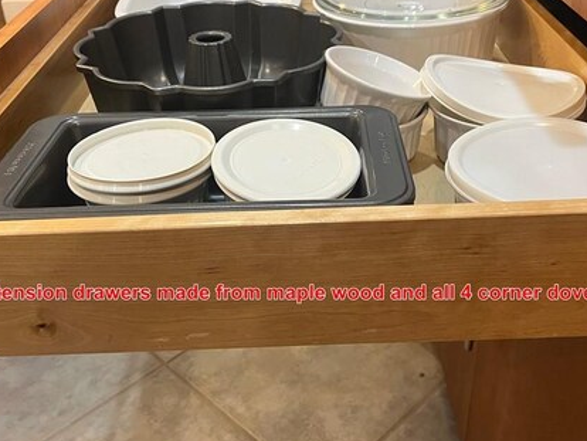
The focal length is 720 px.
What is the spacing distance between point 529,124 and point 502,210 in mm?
194

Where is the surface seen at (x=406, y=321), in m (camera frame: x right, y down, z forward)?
(0.08, 0.07, 0.54)

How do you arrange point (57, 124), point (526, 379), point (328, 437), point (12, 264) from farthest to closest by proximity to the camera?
point (328, 437)
point (526, 379)
point (57, 124)
point (12, 264)

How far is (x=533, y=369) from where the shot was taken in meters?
0.82

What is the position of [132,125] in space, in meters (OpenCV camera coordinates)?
(-0.15, -0.09, 0.67)

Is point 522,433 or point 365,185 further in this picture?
point 522,433

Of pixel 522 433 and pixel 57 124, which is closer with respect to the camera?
pixel 57 124

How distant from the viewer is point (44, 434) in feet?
4.21

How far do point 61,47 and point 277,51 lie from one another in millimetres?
262

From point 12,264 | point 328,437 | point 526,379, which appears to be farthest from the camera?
point 328,437

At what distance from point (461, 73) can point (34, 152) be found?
430mm

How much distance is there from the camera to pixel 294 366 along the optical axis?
1.40 metres

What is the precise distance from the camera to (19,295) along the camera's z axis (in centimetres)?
52

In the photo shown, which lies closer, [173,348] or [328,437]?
[173,348]

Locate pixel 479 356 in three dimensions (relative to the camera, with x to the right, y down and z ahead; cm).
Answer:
(27, 20, 105)

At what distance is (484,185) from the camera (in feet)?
1.91

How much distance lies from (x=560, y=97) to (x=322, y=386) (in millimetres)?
813

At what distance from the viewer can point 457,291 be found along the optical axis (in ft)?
1.72

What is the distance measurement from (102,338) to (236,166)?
0.17m

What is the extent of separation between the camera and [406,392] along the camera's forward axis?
1.34m

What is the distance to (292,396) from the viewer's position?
1.34 meters

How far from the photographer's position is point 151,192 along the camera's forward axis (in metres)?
0.58

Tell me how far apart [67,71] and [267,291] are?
1.49 ft
